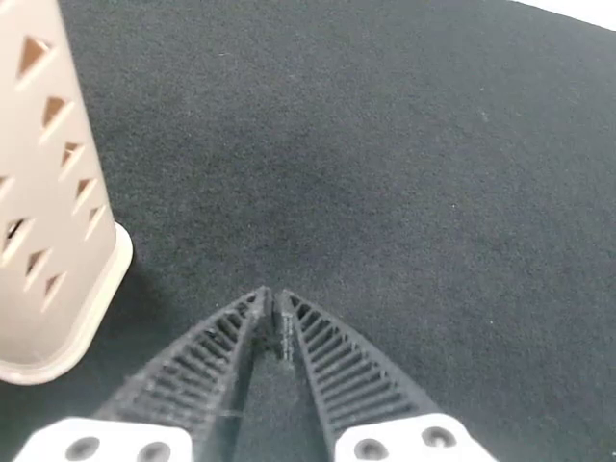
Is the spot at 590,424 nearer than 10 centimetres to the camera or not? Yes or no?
no

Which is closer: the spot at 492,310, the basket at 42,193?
the basket at 42,193

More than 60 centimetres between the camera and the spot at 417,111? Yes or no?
no

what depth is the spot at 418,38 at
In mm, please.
approximately 342 millimetres

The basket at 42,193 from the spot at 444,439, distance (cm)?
approximately 11.0 centimetres

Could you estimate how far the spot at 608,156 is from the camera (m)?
approximately 0.319 metres

